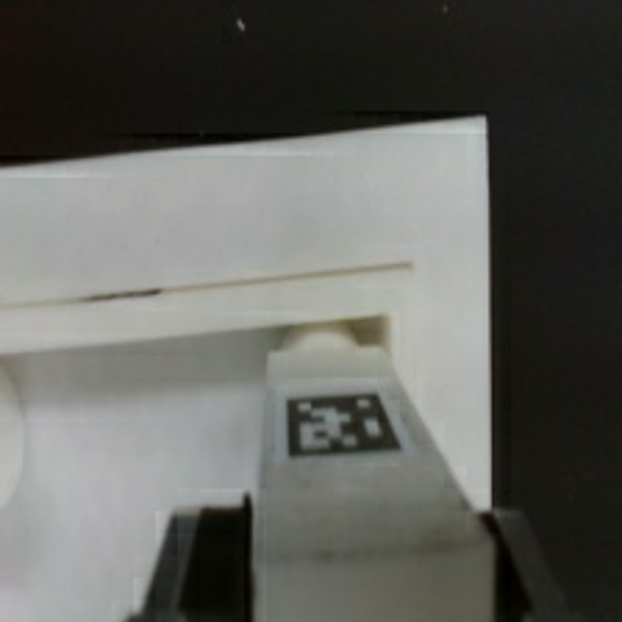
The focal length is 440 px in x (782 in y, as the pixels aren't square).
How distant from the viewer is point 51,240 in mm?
116

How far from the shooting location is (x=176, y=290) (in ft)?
0.38

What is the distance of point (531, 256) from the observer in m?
0.15

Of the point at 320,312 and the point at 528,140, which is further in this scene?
the point at 528,140

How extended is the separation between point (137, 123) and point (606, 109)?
0.499 ft

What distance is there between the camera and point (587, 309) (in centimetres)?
14.9

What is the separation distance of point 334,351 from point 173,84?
71mm

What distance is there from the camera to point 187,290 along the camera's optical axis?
0.384 feet

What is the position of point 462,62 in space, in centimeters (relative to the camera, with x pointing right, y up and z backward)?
(4.7, 4.4, -14.1)

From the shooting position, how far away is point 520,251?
0.481ft

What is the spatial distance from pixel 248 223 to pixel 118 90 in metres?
0.06

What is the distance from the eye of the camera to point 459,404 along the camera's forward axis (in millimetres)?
121

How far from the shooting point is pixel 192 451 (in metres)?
0.15

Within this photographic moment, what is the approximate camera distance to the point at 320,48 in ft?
0.46

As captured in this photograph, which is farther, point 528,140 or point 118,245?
point 528,140

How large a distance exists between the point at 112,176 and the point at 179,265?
0.02 m

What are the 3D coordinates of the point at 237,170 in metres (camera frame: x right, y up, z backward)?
(-0.020, 0.020, -0.115)

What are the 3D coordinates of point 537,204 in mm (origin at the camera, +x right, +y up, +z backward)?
(73, 19, -145)

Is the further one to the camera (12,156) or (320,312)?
(12,156)

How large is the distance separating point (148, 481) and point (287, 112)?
0.08 meters

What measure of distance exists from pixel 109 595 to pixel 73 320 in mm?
64
